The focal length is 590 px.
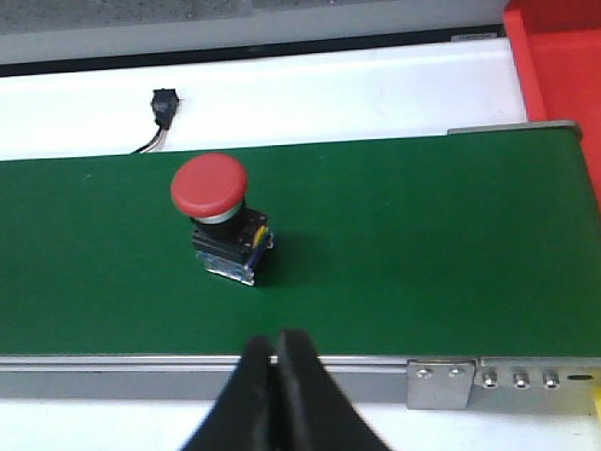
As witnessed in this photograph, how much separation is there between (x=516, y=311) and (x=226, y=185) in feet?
0.523

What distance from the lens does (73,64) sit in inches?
23.04

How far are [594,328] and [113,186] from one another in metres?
0.294

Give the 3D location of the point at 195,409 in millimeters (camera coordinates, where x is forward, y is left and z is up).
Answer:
(373, 66, -115)

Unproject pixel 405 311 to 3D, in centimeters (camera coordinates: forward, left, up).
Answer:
(31.6, -5.5, -4.5)

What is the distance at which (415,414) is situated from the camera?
13.91 inches

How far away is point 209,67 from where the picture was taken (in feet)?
1.830

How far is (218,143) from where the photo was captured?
50.1cm

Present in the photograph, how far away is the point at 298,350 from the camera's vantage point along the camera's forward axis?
0.342ft

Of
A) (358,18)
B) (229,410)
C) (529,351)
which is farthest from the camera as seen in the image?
(358,18)

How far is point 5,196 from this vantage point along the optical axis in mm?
403

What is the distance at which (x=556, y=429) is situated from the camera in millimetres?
338

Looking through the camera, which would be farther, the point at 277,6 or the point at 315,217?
the point at 277,6

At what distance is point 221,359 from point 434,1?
35.6 centimetres

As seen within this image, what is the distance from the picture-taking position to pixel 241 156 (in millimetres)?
394

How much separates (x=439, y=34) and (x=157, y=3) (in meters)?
0.248

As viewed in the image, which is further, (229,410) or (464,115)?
(464,115)

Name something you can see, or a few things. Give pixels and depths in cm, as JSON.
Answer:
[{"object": "green belt", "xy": [432, 256], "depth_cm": 33.3}, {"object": "red button", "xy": [212, 188], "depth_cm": 28.3}]
